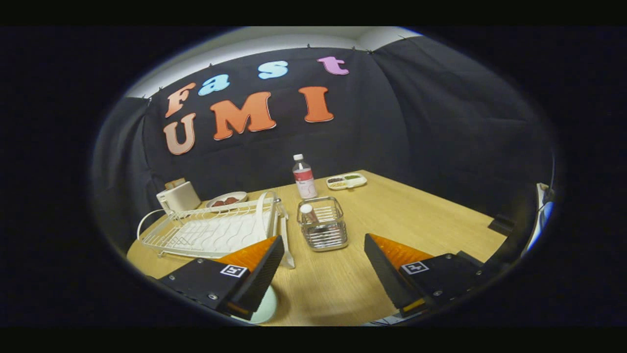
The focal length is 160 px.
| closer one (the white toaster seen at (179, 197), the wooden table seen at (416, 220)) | The wooden table. |
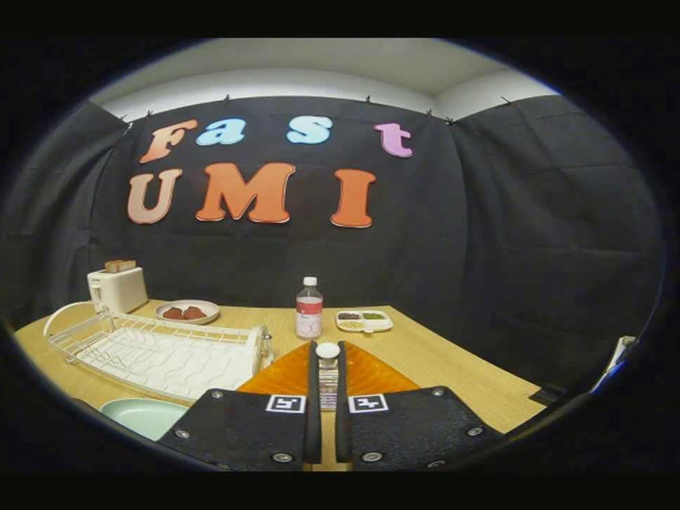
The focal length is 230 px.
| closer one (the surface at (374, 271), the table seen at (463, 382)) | The table seen at (463, 382). |
